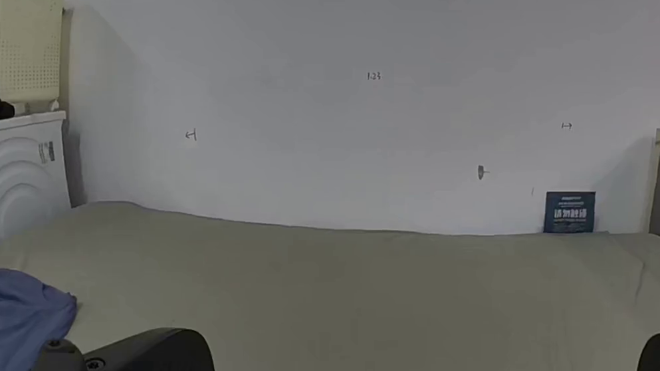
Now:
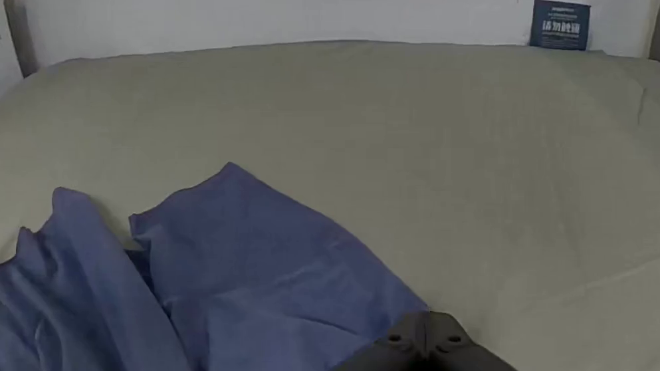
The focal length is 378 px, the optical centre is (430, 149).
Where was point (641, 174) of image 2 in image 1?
[637, 344]
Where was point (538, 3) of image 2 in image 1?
[550, 195]
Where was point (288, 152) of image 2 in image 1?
[353, 337]
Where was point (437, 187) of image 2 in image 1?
[477, 368]
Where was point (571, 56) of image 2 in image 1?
[580, 239]
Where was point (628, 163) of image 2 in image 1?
[627, 336]
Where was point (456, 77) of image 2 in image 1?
[483, 270]
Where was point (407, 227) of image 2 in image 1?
out of view
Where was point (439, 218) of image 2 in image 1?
out of view
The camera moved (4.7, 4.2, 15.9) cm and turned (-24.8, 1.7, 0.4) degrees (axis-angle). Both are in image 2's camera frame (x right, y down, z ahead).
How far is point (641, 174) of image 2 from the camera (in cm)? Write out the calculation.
In image 1: (637, 344)
Lens distortion: too large to triangulate
Depth ≈ 46.5 cm
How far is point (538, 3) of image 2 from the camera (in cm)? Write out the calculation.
In image 1: (550, 195)
Lens distortion: too large to triangulate
Depth ≈ 98.0 cm
